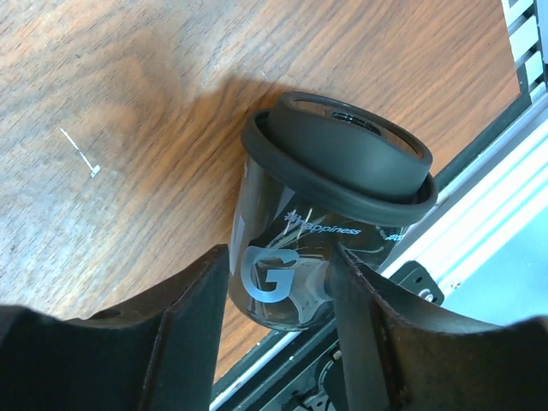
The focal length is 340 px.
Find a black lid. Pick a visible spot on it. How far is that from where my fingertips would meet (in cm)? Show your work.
Where the fingertips would meet: at (277, 251), depth ≈ 14.9 cm
Black lid: at (343, 157), depth ≈ 12.7 cm
Ahead = object depth − fingertip depth = 12.7 − 14.9 = -2.2 cm
Right of the fingertips ≈ 2.5 cm
Down from the fingertips ≈ -3.8 cm
Straight-line distance = √(ahead² + right² + down²) = √((-2.2)² + 2.5² + (-3.8)²) = 5.1 cm
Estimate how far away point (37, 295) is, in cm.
17.2
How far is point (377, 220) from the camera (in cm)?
13.1
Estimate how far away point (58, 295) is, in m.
0.18
